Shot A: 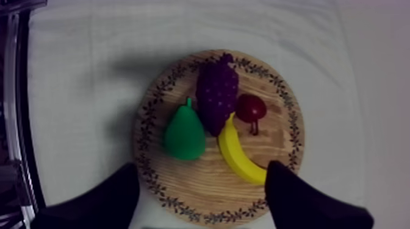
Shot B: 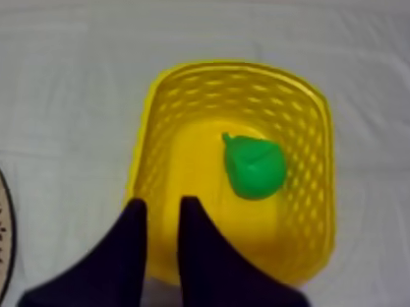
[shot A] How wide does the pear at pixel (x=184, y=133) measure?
60 millimetres.
